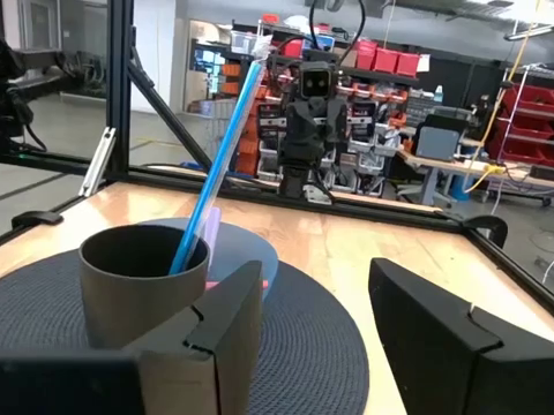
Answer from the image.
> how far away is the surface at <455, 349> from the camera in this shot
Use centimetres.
6.3 centimetres
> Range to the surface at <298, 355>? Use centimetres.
34.3 centimetres
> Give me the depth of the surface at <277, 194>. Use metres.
0.768 metres
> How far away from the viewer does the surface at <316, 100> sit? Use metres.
0.565 metres
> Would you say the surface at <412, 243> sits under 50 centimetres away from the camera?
No
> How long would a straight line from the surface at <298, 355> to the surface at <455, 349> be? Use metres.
0.302 metres
